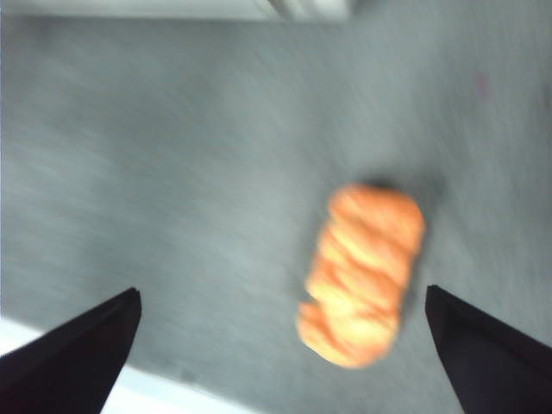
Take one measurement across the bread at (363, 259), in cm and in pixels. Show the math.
Physical size: about 11.2 cm
Edges: (337, 364), (382, 189)
Apparent size = sqrt((382 - 337)^2 + (364 - 189)^2) = 181 px
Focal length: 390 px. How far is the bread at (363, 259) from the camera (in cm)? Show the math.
Distance from the camera = focal length * physical size / apparent size = 390 * 11.2 / 181 = 24.1 cm
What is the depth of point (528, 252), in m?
0.237
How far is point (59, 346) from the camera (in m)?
0.086
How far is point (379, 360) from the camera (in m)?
0.256
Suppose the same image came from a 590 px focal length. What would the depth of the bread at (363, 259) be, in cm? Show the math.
Distance from the camera = focal length * physical size / apparent size = 590 * 11.2 / 181 = 36.5 cm
